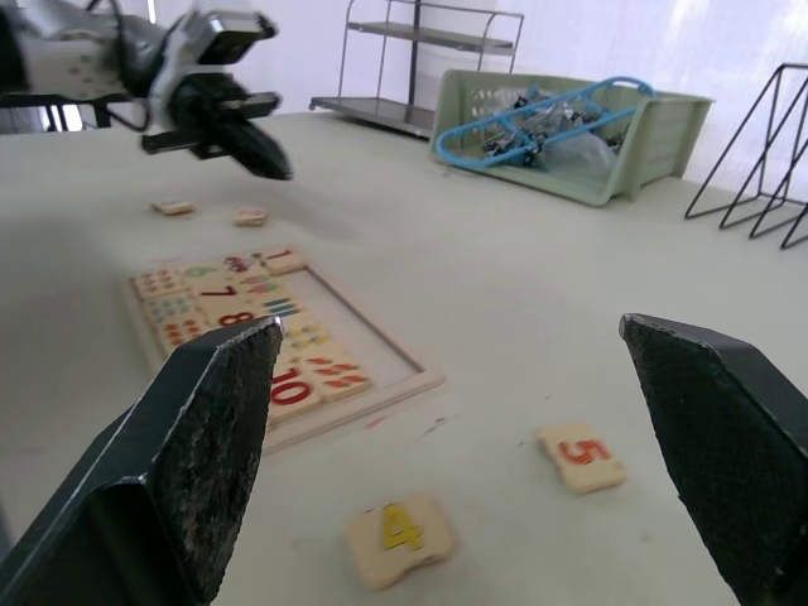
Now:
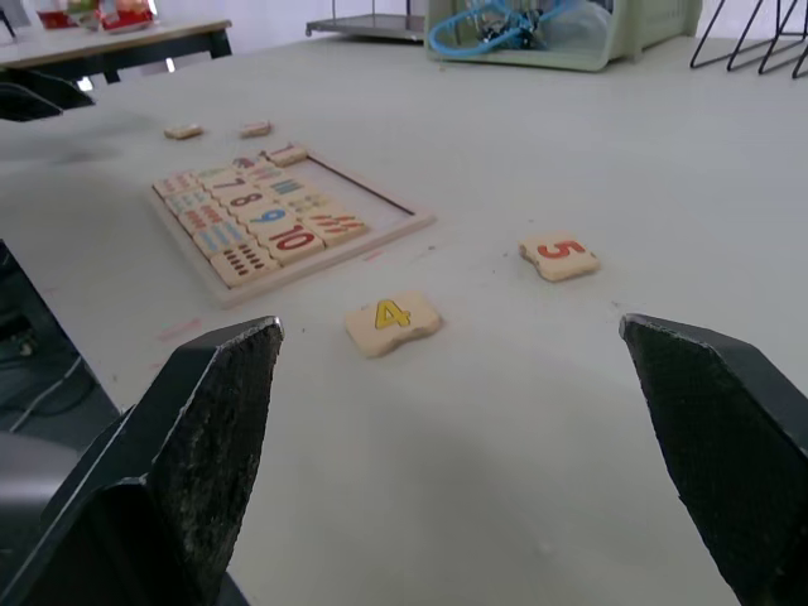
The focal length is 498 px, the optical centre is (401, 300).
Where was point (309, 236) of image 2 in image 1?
[306, 388]
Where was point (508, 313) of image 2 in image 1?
[529, 537]
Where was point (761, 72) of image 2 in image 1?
[752, 236]
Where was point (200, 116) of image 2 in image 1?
[192, 190]
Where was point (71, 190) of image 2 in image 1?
[37, 265]
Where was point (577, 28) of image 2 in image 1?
[578, 155]
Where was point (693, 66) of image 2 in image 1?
[688, 216]
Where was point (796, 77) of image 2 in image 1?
[784, 247]
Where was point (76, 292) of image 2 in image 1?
[22, 425]
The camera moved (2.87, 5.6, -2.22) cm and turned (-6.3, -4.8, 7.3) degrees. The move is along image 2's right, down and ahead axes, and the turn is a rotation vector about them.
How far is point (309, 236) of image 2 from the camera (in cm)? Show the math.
Same point in image 1: (306, 388)
Lens distortion: small
With the camera's turn undone = (306, 388) rotated by (6.3, 4.8, -7.3) degrees = (358, 340)
Disparity in y = 340 − 236 = 104 px
Pixels from centre = 340 − 300 = 40 px
Depth = (focal length × move down − pixels from centre × move ahead) ÷ disparity = (498 × 5.6 − 40 × (-2.22)) ÷ 104 = (2788.8 − (-88.8)) ÷ 104 = 2877.6 ÷ 104 = 27.7 cm
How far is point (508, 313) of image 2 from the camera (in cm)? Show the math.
Same point in image 1: (529, 537)
Lens distortion: small
With the camera's turn undone = (529, 537) rotated by (6.3, 4.8, -7.3) degrees = (593, 458)
Disparity in y = 458 − 313 = 145 px
Pixels from centre = 458 − 300 = 158 px
Depth = (focal length × move down − pixels from centre × move ahead) ÷ disparity = (498 × 5.6 − 158 × (-2.22)) ÷ 145 = (2788.8 − (-350.76)) ÷ 145 = 3139.56 ÷ 145 = 21.7 cm
